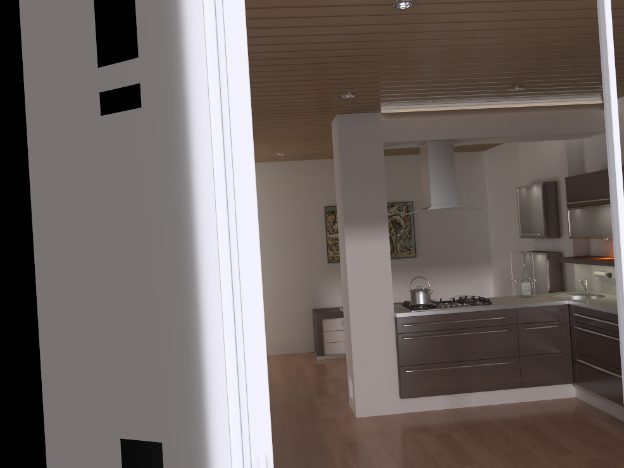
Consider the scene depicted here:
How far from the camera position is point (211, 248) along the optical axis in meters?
1.47

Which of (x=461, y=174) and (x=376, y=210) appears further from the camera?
(x=461, y=174)

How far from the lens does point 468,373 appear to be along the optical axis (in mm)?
4997

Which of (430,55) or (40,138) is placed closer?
(40,138)

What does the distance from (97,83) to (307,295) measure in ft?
21.6

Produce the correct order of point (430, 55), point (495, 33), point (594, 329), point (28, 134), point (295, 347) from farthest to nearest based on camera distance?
1. point (295, 347)
2. point (594, 329)
3. point (430, 55)
4. point (495, 33)
5. point (28, 134)

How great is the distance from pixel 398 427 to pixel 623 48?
3.25m

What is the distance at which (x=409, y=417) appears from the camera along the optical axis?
4898 mm

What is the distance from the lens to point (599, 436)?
4.21 metres

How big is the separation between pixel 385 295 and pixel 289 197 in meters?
3.21

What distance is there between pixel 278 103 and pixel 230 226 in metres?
3.11

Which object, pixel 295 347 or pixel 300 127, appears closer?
pixel 300 127

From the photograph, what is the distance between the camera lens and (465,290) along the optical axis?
8.10 meters

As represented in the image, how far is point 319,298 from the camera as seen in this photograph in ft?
26.0

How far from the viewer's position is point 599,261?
502 cm

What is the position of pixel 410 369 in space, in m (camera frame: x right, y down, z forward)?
(0.87, 1.20, 4.95)

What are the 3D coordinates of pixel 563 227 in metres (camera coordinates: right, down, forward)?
(2.62, -0.07, 5.85)

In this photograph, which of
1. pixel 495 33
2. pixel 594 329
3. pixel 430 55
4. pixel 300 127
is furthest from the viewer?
pixel 300 127

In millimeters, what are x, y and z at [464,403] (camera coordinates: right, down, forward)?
(1373, 1532, 5072)

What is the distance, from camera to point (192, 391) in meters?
1.47

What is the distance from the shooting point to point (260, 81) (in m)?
3.78

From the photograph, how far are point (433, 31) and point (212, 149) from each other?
2.00 m

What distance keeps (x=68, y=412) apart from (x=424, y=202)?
4319 millimetres
